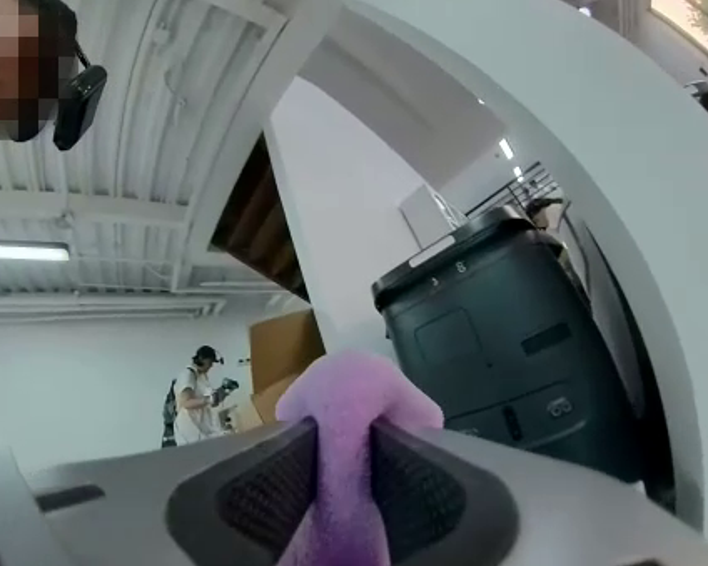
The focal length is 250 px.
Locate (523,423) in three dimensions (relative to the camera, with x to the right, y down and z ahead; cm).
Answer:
(39.4, 31.6, 47.5)

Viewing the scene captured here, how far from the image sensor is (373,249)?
1.34 metres

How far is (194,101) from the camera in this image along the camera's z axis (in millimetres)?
1312

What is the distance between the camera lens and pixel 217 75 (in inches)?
48.94

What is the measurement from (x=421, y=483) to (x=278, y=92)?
1.78 m

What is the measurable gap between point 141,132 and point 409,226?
2088 mm

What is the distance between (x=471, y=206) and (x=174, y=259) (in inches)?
221.99

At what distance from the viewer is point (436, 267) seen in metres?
0.65

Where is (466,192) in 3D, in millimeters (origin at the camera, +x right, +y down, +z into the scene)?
(2549, -2050, 5363)

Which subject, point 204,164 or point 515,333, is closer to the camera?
point 515,333

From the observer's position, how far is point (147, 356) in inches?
102.07

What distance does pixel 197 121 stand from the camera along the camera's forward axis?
1444mm

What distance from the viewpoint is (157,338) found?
2.78m

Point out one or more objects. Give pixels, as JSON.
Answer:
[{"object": "cloth", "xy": [341, 528]}]

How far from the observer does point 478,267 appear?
60.1 cm

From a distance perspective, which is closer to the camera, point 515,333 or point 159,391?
point 515,333

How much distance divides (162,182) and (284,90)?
129.8 cm

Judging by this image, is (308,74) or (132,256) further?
(308,74)
